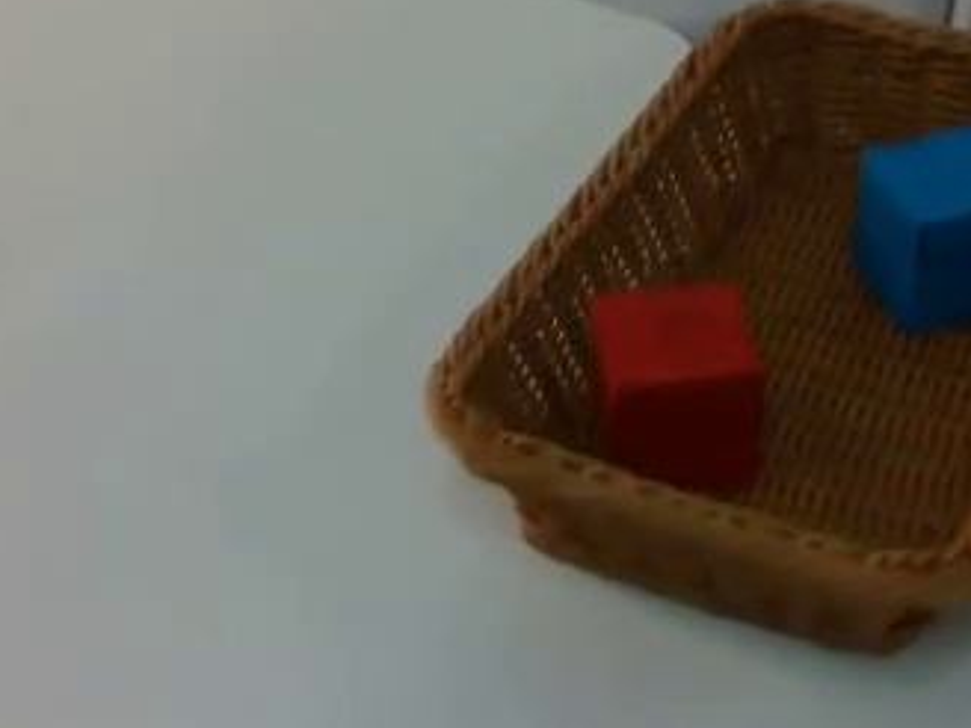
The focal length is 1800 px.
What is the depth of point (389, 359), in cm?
68.3
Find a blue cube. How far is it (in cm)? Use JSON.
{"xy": [948, 229], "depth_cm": 63.4}
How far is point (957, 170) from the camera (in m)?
0.65
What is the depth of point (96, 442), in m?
0.65
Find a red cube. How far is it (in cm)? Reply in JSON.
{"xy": [679, 368], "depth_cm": 57.8}
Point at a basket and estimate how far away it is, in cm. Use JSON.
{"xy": [916, 451], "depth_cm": 62.2}
